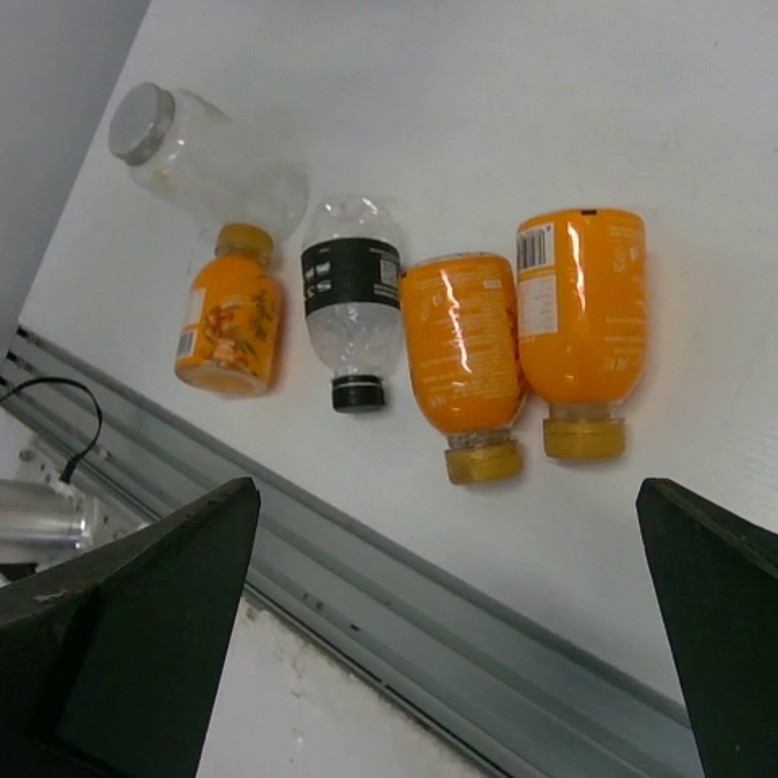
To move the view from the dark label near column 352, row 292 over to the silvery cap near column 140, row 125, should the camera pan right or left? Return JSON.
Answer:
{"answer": "left"}
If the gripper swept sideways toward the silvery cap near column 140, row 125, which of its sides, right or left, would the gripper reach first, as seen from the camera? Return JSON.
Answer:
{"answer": "right"}
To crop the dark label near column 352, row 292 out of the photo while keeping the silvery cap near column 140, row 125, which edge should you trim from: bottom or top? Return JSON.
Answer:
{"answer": "bottom"}
